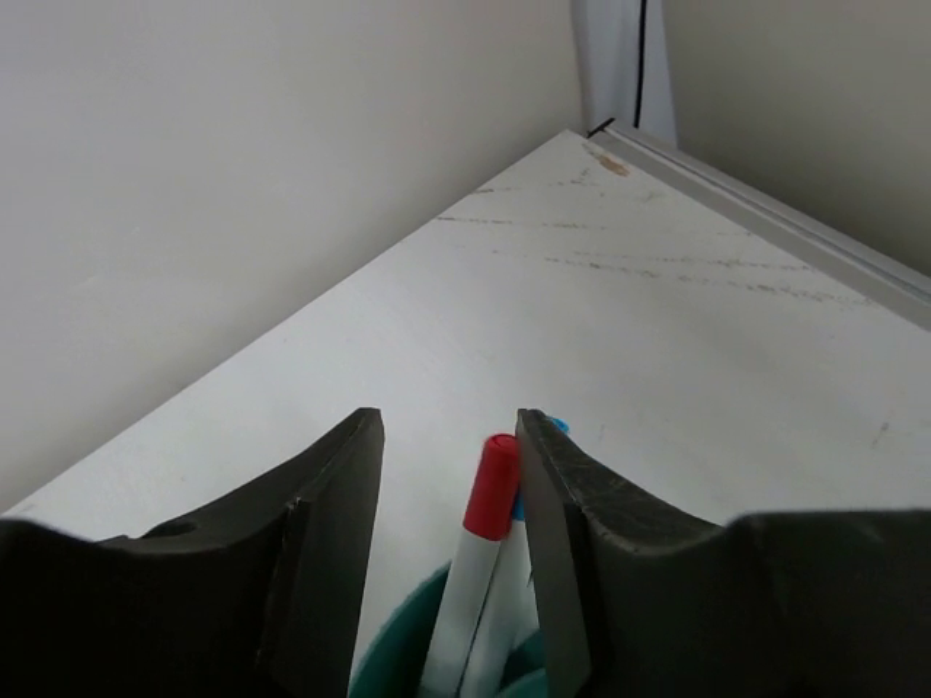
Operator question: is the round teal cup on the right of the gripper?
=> no
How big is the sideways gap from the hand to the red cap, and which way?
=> right by 0.9 cm
